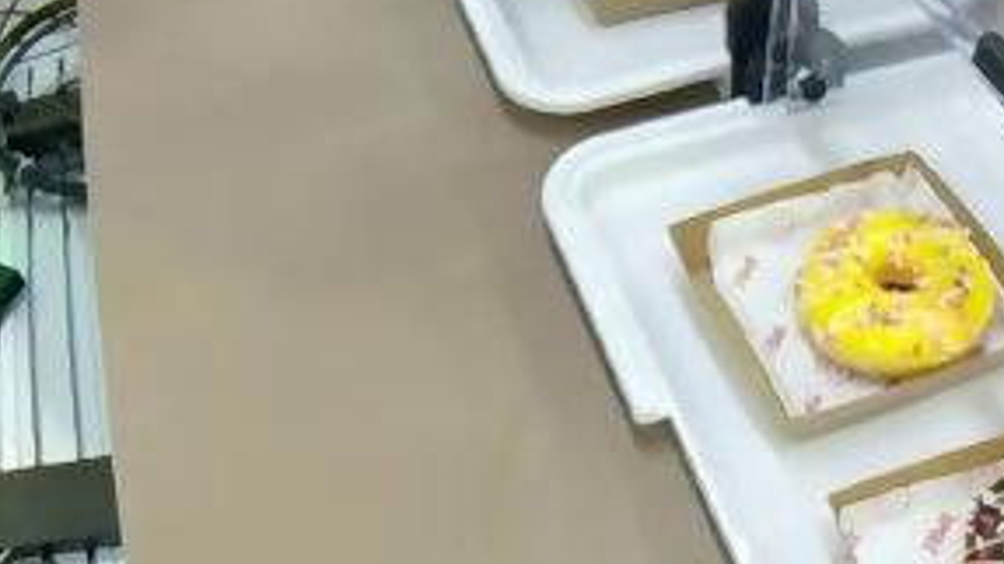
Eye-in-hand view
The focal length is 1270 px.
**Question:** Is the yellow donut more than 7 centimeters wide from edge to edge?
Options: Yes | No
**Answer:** Yes

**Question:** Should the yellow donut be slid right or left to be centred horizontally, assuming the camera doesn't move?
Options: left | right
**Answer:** left

